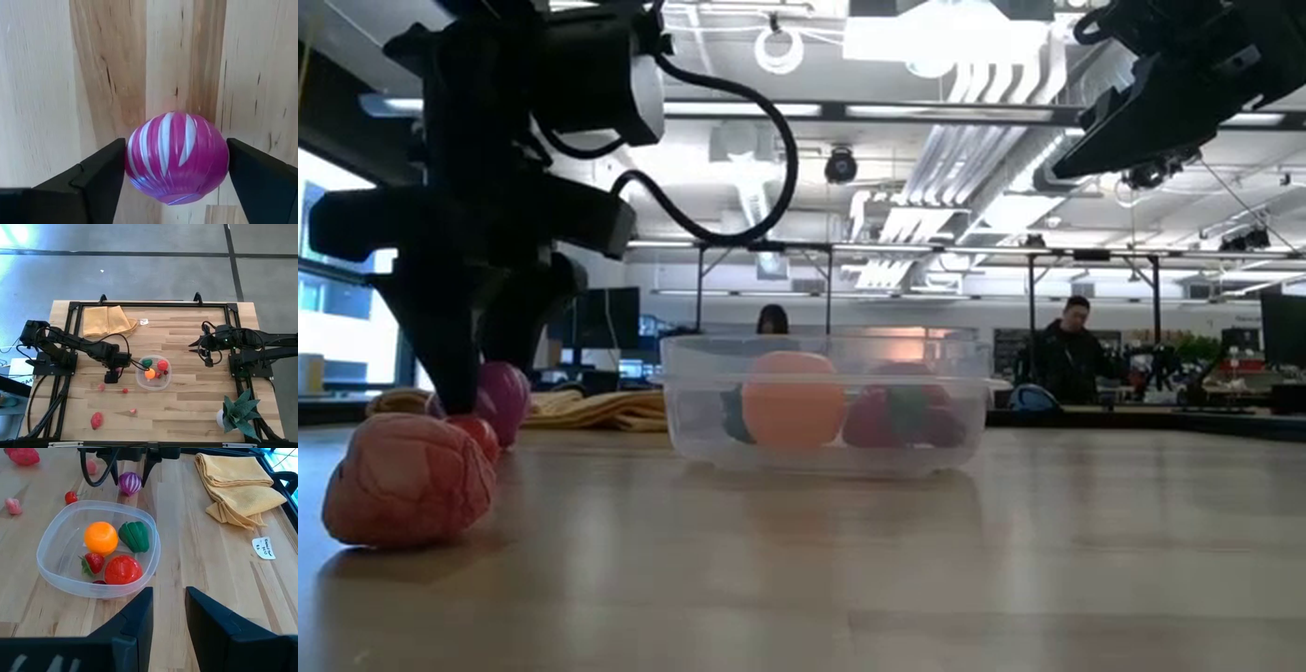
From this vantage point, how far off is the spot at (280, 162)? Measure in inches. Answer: approximately 2.9 inches
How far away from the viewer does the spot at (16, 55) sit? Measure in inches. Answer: approximately 4.9 inches
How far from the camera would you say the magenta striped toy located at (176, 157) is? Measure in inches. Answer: approximately 3.3 inches
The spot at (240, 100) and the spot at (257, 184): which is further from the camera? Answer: the spot at (240, 100)
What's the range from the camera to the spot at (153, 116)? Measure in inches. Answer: approximately 5.0 inches
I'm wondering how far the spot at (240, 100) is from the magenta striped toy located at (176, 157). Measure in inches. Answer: approximately 2.4 inches
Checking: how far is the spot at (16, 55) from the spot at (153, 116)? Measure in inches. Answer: approximately 3.5 inches
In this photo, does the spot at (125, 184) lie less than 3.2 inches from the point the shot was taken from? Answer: no
